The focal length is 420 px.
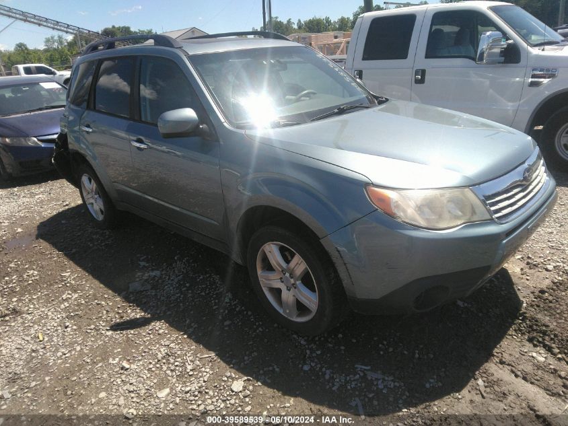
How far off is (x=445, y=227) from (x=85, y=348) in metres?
2.42

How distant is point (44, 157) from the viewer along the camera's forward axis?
7.00 metres

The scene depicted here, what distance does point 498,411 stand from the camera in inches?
81.5

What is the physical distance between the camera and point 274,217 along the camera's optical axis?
104 inches

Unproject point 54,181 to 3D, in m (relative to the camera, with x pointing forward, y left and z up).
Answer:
(7.20, 3.91, 0.54)

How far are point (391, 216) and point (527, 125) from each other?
13.5 feet

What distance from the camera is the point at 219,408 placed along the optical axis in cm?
227

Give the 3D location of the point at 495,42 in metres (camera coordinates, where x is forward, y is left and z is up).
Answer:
(4.88, -2.45, 1.98)

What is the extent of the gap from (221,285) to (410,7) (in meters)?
4.95

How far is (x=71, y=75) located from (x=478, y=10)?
498 centimetres

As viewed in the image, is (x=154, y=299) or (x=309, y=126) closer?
(x=309, y=126)

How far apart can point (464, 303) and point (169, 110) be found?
2.58 m

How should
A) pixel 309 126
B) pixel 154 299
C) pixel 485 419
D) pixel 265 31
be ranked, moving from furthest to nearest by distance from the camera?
pixel 265 31, pixel 154 299, pixel 309 126, pixel 485 419

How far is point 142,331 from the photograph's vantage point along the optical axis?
9.72 feet

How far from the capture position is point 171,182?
3285mm

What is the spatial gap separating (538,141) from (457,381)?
168 inches

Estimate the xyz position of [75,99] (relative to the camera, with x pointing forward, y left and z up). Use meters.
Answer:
(4.57, 2.26, 1.23)

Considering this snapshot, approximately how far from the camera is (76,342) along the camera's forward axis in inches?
115

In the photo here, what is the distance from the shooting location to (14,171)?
6973 mm

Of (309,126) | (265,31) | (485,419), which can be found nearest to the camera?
(485,419)

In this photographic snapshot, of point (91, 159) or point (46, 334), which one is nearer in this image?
point (46, 334)

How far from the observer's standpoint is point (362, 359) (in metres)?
2.50

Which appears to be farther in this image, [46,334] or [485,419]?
[46,334]
